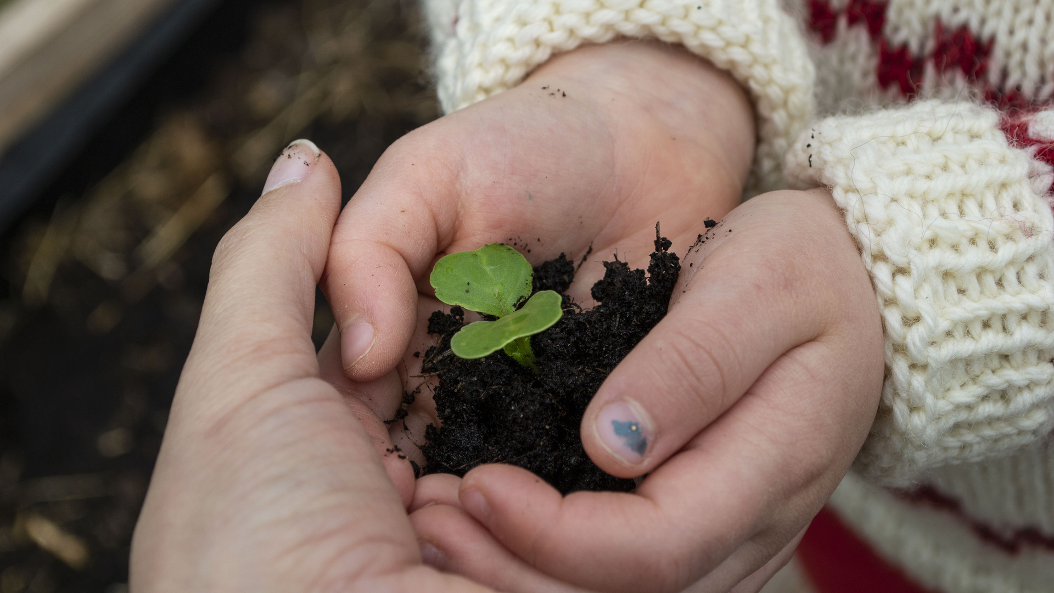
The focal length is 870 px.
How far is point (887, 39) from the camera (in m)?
0.23
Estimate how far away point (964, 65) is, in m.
0.22
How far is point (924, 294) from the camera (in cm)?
16.9
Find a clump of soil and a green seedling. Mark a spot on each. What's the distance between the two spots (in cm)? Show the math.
Clump of soil: at (562, 385), depth ≈ 16.8 cm
Green seedling: at (497, 298), depth ≈ 17.7 cm
Difference across the image ≈ 2.1 cm
Depth difference = 17.7 − 16.8 = 0.9 cm
Total distance = √(difference across the image² + depth difference²) = √(2.1² + 0.9²) = 2.3 cm
